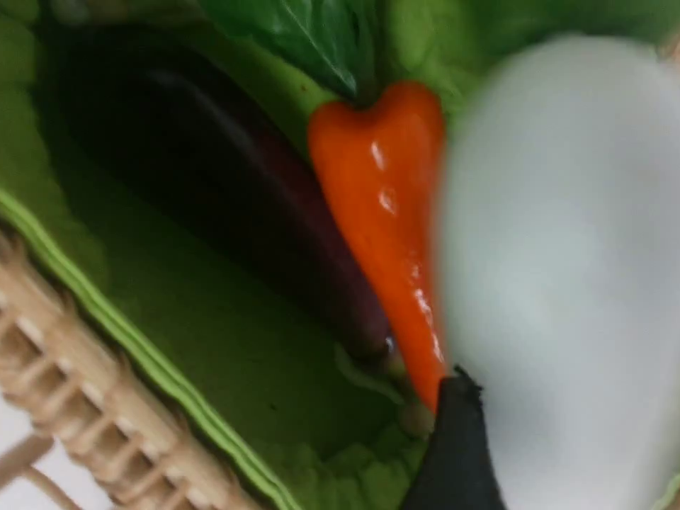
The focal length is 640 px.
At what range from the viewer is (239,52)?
0.713 feet

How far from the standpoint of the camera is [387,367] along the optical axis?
0.247 meters

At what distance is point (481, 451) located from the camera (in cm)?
8.6

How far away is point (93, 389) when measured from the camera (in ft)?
0.335

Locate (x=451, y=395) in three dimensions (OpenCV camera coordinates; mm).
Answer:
(18, 23, 102)

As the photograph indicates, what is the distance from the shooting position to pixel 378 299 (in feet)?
0.744

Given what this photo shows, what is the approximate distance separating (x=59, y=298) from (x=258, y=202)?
0.343ft

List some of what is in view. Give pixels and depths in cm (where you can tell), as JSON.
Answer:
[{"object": "carrot", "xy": [383, 213], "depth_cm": 20.3}, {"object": "eggplant", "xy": [221, 213], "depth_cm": 20.0}, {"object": "blurred radish", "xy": [575, 247]}]

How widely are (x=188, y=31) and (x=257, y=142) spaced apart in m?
0.041

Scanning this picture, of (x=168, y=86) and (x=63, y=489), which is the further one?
(x=63, y=489)

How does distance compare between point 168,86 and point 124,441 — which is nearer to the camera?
point 124,441

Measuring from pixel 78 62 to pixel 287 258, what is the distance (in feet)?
0.268

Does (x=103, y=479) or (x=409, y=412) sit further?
(x=409, y=412)

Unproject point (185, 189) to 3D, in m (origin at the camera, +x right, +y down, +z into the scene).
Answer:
(-0.046, -0.019, 0.194)

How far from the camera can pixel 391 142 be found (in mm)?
197

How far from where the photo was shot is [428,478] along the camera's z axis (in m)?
0.080

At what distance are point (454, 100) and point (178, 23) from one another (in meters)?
0.097

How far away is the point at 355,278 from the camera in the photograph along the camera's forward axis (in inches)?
8.79
